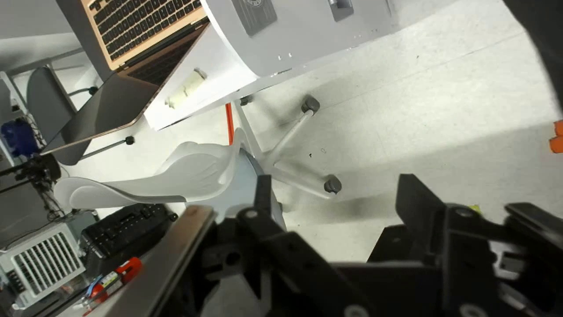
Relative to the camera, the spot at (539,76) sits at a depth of 0.92 meters.
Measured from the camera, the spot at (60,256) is 2.78 meters away.
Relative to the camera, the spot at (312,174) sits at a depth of 1.48 meters.
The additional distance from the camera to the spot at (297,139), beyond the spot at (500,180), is 0.37 meters.
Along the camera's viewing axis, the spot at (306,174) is 1.50 meters out.
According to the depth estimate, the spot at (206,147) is 1.13 meters from the camera.
